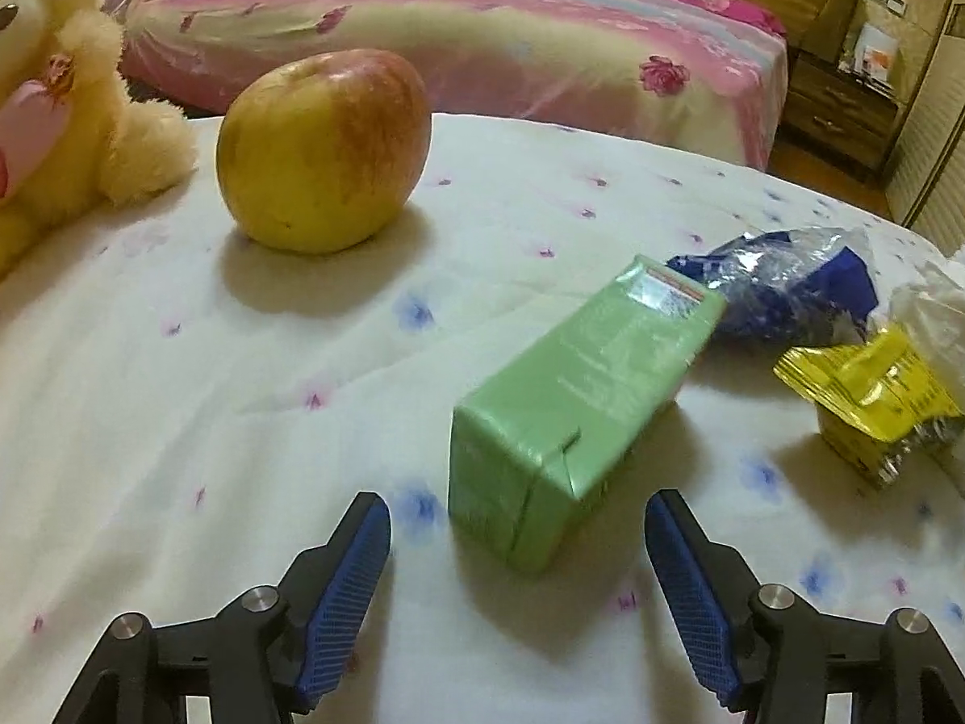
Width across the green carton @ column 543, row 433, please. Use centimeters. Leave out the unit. 3.4
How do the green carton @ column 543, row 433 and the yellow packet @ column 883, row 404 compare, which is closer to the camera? green carton
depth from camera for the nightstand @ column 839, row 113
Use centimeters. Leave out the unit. 163.6
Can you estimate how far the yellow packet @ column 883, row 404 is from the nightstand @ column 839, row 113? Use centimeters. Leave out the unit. 224.2
